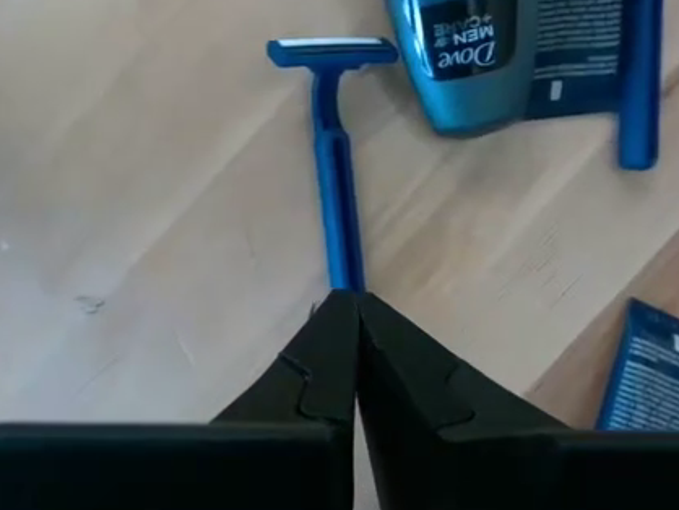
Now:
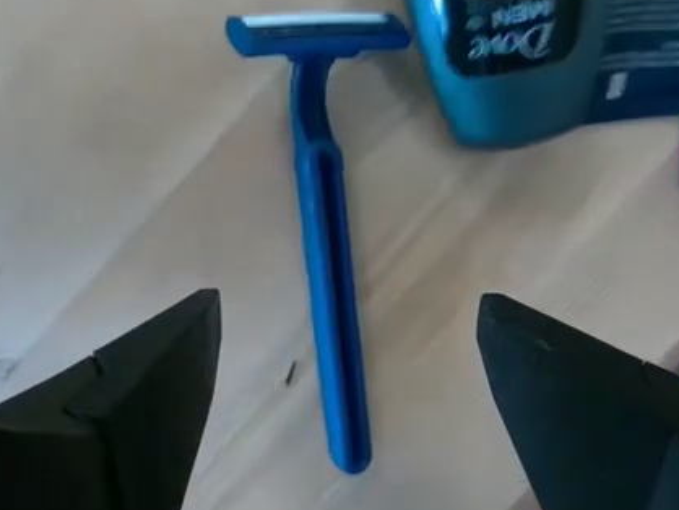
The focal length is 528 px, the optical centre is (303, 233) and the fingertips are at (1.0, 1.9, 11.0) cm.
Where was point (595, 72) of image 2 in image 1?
[531, 77]
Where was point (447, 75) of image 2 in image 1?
[425, 79]
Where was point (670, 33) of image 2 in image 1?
[592, 50]
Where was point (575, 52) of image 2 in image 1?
[513, 61]
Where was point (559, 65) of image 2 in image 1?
[502, 70]
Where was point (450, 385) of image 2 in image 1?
[437, 324]
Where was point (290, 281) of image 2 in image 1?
[309, 241]
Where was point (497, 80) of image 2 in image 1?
[460, 82]
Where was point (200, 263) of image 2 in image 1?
[240, 228]
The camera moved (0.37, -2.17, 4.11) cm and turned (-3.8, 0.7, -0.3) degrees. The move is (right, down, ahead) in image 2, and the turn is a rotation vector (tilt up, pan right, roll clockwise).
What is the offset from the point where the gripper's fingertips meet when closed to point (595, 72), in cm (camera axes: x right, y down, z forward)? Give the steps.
Match in image 1: (531, 77)
Lens distortion: small
Without the rotation = (531, 77) rotated by (3.8, -0.7, 0.3) degrees = (529, 40)
Shift in x = 529 - 595 = -66 px
Pixels from centre = 529 - 303 = 226 px
Depth = (focal length * move right - pixels from centre * move ahead) / shift = (528 * 0.37 - 226 * 4.11) / (-66) = (195.36 - 928.86) / (-66) = -733.5 / (-66) = 11.1 cm
Right of the camera = (x - centre x) * depth / focal length = (595 - 303) * 11.1 / 528 = 6.1 cm
Down from the camera = (y - centre y) * depth / focal length = (72 - 233) * 11.1 / 528 = -3.4 cm
From the fingertips = (right, down, depth) - fingertips = (6.1, -3.4, 11.1) - (1.0, 1.9, 11.0) = (5.1, -5.3, 0.1) cm
If I closed now, would that point be between the fingertips? no
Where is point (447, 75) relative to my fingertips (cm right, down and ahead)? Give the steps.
Match in image 1: (425, 79)
Lens distortion: small
Without the rotation = (425, 79) rotated by (3.8, -0.7, 0.3) degrees = (422, 41)
Shift in y = 41 - 75 = -34 px
Pixels from centre = 41 - 233 = -192 px
Depth = (focal length * move down - pixels from centre * move ahead) / shift = (528 * (-2.17) - (-192) * 4.11) / (-34) = (-1145.76 - (-789.12)) / (-34) = -356.64 / (-34) = 10.5 cm
Right of the camera = (x - centre x) * depth / focal length = (447 - 303) * 10.5 / 528 = 2.9 cm
Down from the camera = (y - centre y) * depth / focal length = (75 - 233) * 10.5 / 528 = -3.1 cm
From the fingertips = (right, down, depth) - fingertips = (2.9, -3.1, 10.5) - (1.0, 1.9, 11.0) = (1.9, -5.0, -0.5) cm
If I closed now, would that point be between the fingertips? no
